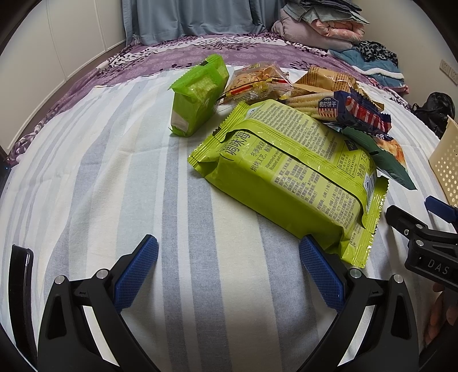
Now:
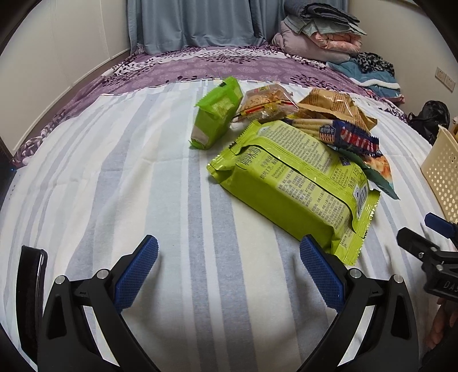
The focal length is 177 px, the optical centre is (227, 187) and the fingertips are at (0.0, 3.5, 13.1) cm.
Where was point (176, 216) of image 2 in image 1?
[150, 214]
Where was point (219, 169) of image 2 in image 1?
[201, 161]
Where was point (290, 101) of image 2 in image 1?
[283, 79]
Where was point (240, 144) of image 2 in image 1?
[226, 129]
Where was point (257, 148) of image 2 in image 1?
[245, 133]
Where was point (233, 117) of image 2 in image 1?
[217, 99]
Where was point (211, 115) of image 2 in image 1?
[188, 97]
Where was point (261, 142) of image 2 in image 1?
[250, 125]
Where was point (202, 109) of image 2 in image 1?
[177, 91]
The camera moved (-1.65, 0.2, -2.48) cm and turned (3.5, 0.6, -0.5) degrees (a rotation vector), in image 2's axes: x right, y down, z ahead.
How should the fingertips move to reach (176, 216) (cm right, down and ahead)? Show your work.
Match in image 1: (150, 214)
Lens distortion: too large to triangulate
Depth by eye: about 14.5 cm
Right of the camera: about -4.3 cm
Down from the camera: about 2.5 cm
From the fingertips = (right, down, depth) - fingertips = (-4.3, 2.5, 14.5) - (0.0, 3.5, 13.1) = (-4.3, -1.0, 1.4) cm
Between the fingers? no
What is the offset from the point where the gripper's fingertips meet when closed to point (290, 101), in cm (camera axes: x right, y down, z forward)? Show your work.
Match in image 1: (283, 79)
Lens distortion: significant, but it mostly cancels in the depth
Without the rotation = (283, 79) rotated by (-3.5, -0.6, 0.5) degrees = (280, 94)
Disparity in x = 280 - 290 = -10 px
Pixels from centre = 280 - 227 = 53 px
Depth = (focal length * move right - pixels from centre * move ahead) / disparity = (177 * (-1.65) - 53 * (-2.48)) / (-10) = (-292.05 - (-131.44)) / (-10) = -160.61 / (-10) = 16.1 cm
Right of the camera: about 6.6 cm
Down from the camera: about -9.0 cm
From the fingertips = (right, down, depth) - fingertips = (6.6, -9.0, 16.1) - (0.0, 3.5, 13.1) = (6.6, -12.5, 3.0) cm
Between the fingers? no
